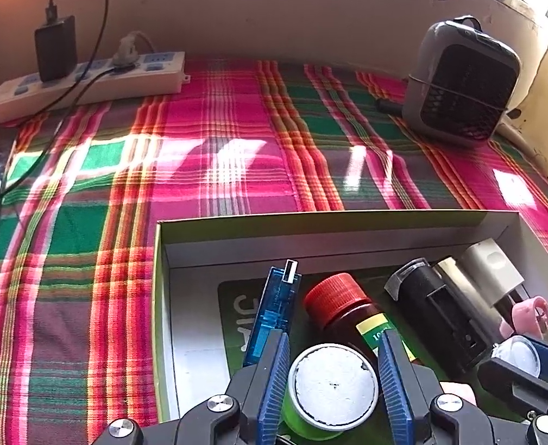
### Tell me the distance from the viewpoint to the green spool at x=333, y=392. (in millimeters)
106 mm

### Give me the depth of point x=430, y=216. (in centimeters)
18.5 cm

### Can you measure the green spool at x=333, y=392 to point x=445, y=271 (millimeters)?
119 mm

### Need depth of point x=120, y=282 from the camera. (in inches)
6.5 in

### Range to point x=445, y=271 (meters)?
0.184 m

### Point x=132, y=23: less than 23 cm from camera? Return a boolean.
false

